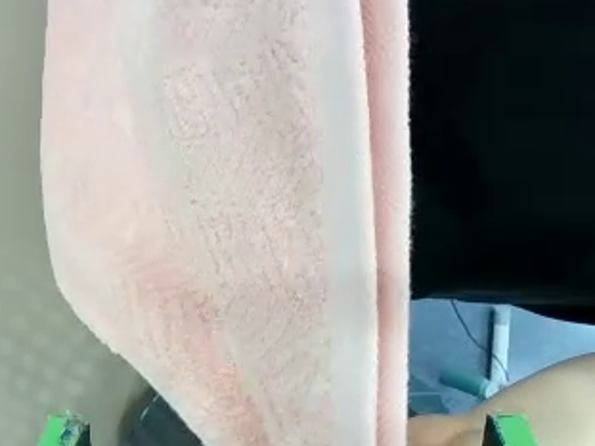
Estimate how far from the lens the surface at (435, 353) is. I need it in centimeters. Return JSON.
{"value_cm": 203.5}
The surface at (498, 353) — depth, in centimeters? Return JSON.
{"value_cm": 214.0}
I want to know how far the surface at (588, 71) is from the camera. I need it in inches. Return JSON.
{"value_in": 19.0}
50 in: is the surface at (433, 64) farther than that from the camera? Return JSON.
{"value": false}
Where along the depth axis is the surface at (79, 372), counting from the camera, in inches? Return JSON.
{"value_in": 22.5}
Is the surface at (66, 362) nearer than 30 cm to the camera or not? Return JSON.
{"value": false}
